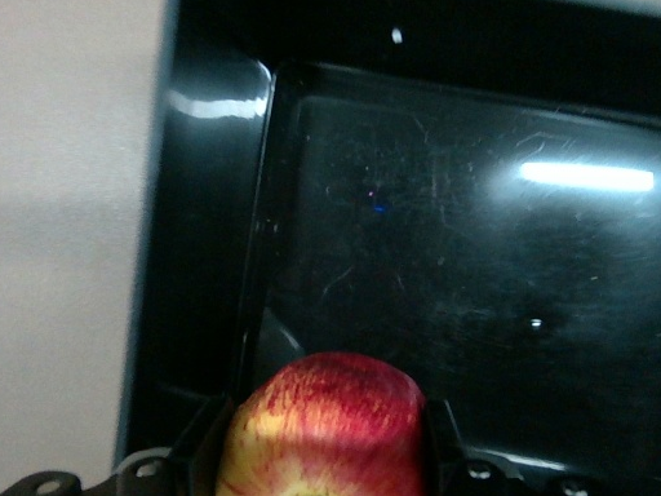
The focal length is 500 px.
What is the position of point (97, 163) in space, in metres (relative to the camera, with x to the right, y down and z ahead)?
(-0.120, -0.044, 0.264)

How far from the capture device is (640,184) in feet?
0.759

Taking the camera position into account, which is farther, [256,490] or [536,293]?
[536,293]

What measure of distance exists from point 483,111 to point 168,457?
198mm

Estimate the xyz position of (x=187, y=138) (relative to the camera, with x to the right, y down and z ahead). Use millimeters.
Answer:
(-49, -37, 174)

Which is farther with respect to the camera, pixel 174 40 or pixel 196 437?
pixel 174 40

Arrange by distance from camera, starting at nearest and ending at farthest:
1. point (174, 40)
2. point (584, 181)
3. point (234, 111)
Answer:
point (174, 40), point (234, 111), point (584, 181)

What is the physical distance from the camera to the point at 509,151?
237mm

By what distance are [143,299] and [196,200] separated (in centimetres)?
4.4

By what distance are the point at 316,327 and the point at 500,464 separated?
0.152 m

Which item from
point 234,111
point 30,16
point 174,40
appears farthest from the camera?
point 30,16

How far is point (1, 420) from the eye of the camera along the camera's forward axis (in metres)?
0.287

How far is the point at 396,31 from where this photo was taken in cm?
18.8

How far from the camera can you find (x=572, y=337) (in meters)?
0.242

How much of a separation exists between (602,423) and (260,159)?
21.8 cm

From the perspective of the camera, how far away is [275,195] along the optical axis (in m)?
0.253

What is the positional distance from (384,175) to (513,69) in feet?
0.247

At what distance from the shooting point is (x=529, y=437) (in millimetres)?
251

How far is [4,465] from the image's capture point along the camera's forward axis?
0.951 ft

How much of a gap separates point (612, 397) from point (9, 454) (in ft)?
1.077

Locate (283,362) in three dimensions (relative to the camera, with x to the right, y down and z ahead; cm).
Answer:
(-2.4, 6.0, 26.2)

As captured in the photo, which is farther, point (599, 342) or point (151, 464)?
point (599, 342)

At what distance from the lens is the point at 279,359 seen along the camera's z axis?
26.2 cm
